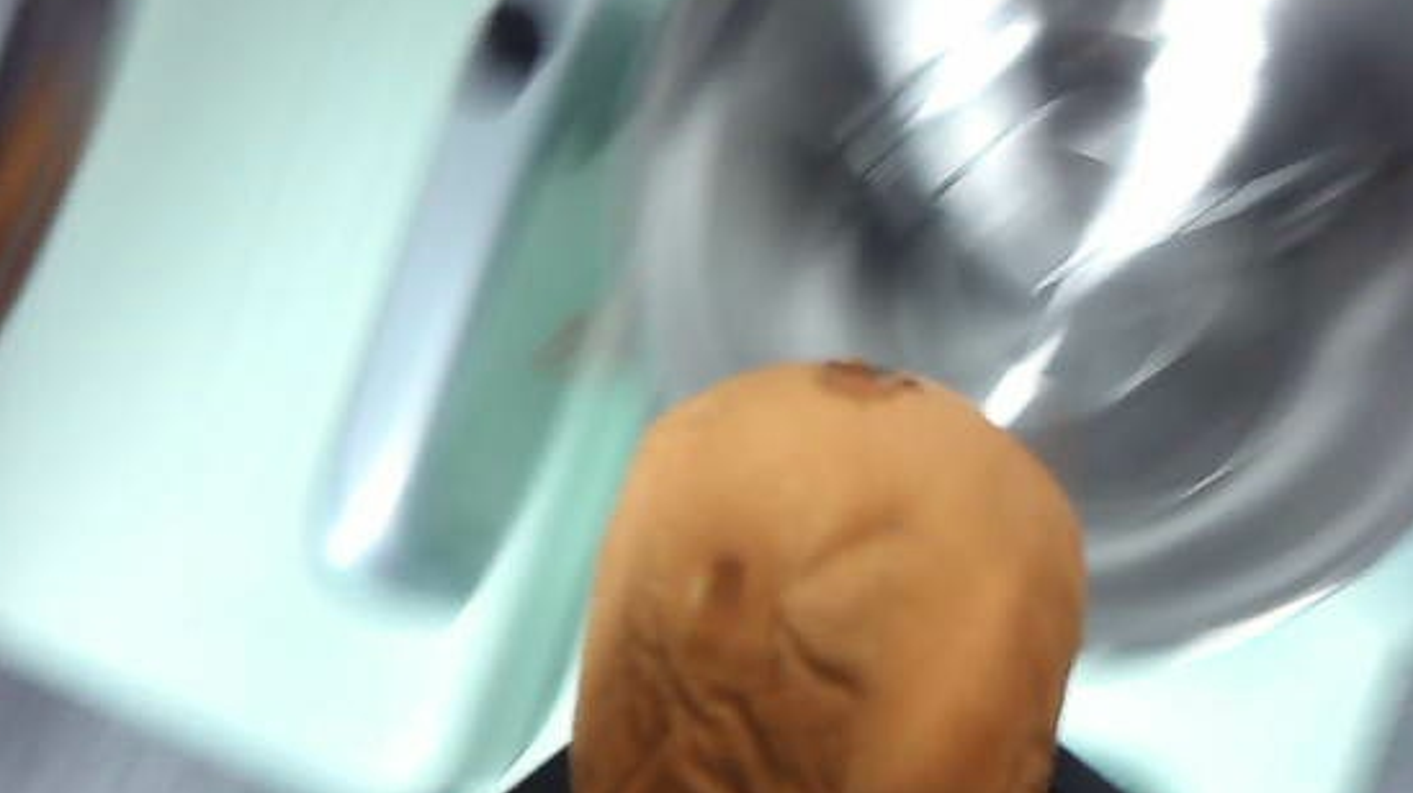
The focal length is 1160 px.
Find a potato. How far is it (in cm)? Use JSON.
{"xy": [830, 729], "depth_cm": 8.5}
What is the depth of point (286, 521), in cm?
27.6
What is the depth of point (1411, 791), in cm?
29.8
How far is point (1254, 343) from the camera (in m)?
0.210
